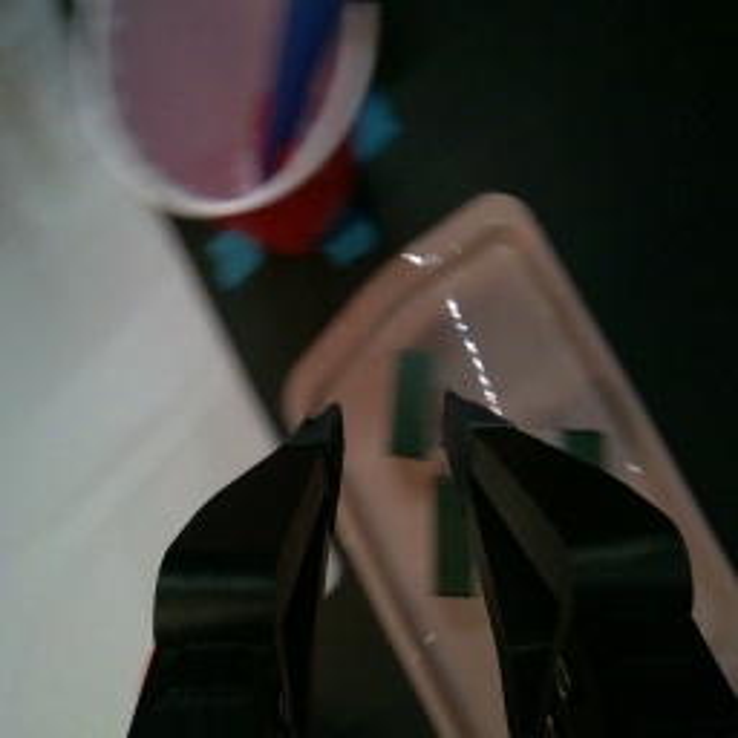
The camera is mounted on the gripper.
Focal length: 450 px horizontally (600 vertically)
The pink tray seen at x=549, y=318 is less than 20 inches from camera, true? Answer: yes
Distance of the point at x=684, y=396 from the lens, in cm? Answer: 22.5 centimeters
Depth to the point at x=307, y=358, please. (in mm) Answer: 237 millimeters
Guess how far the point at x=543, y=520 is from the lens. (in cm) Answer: 8.1 centimeters
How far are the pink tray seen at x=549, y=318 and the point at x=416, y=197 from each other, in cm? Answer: 8.5 centimeters
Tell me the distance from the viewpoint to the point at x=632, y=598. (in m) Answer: 0.071 meters
